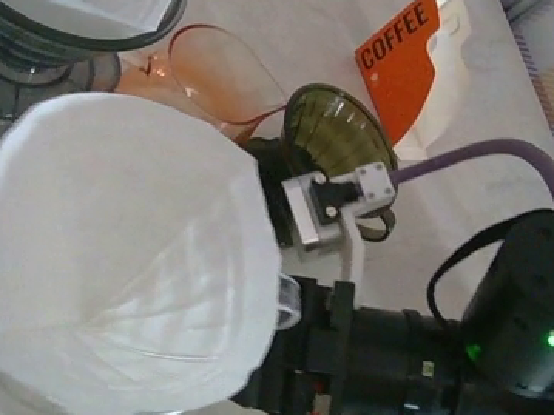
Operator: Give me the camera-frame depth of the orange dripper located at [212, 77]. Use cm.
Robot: 47 centimetres
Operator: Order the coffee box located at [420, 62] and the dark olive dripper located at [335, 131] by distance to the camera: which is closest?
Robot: The dark olive dripper
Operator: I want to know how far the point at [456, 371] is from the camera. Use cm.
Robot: 29 centimetres
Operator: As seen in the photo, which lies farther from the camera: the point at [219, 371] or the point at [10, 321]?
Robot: The point at [219, 371]
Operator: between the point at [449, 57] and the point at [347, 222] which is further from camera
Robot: The point at [449, 57]
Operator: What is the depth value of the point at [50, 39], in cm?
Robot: 22 centimetres
